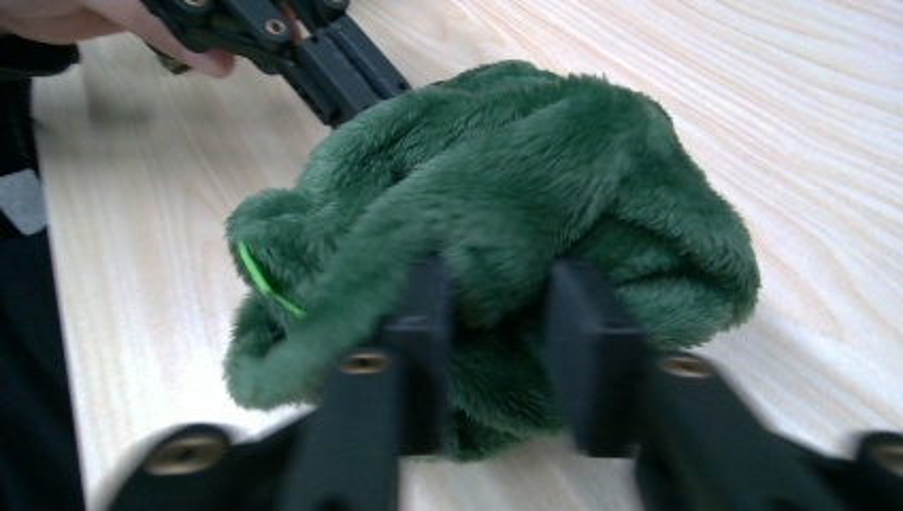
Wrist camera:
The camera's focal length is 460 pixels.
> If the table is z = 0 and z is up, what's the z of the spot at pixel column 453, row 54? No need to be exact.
Around 0 mm
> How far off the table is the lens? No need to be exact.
Around 159 mm
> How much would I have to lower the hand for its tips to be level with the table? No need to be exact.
Around 61 mm
